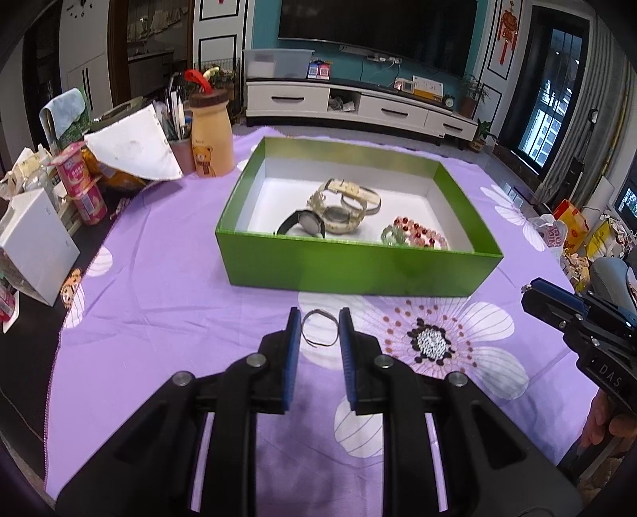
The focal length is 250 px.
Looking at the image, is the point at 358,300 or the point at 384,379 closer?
the point at 384,379

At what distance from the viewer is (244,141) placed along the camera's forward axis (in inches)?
17.80

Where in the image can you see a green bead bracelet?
[392, 234]

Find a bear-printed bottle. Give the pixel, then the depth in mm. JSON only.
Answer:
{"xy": [210, 135], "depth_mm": 314}

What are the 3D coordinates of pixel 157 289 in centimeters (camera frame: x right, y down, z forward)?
(-16.8, 3.9, 21.4)

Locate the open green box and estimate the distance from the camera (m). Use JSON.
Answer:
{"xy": [349, 266], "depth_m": 0.208}

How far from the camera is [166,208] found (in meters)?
0.300

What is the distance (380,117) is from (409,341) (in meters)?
1.901

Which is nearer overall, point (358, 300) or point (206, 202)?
point (358, 300)

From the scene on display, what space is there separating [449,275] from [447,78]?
241.1cm

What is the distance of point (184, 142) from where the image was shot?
32.3 centimetres

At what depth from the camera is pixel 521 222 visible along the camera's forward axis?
1.315ft

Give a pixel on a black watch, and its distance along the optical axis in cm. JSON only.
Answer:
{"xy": [304, 222], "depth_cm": 28.2}

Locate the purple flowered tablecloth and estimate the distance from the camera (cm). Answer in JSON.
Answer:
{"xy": [167, 286], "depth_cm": 22.0}

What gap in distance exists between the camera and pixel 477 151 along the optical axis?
2.058 m

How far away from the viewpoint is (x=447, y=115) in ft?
5.444

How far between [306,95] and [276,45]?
0.571m

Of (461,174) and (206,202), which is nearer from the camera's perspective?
(206,202)

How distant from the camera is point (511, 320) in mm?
233

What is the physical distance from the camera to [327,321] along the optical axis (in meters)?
0.219

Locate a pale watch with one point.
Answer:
(339,203)

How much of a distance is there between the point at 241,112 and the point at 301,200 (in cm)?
176.8

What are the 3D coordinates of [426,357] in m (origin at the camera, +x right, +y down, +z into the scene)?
(0.103, 0.100, 0.201)
